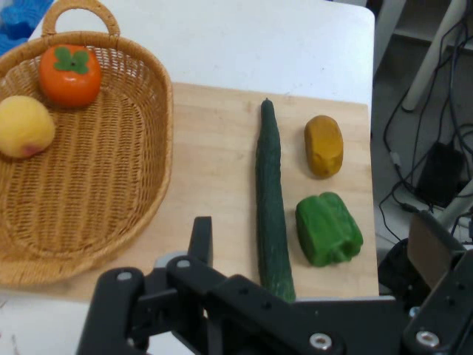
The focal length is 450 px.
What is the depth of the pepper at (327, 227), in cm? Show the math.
Physical size ≈ 8.2 cm
Edges: (319, 196), (337, 262)
Size in the image = √((337 - 319)² + (262 - 196)²) = 68 px
Distance = focal length · physical size / size in the image = 450 · 8.2 / 68 = 54.3 cm
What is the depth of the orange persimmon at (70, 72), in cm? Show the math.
Physical size ≈ 8.7 cm
Edges: (70, 45), (70, 106)
Size in the image = 106 - 45 = 61 px
Distance = focal length · physical size / size in the image = 450 · 8.7 / 61 = 64.2 cm
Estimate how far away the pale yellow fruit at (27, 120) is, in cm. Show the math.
Physical size ≈ 7.8 cm
Edges: (27, 97), (27, 157)
Size in the image = 157 - 97 = 60 px
Distance = focal length · physical size / size in the image = 450 · 7.8 / 60 = 58.5 cm
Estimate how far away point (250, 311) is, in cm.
10.6
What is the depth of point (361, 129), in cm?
69.4
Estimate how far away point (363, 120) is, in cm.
70.4
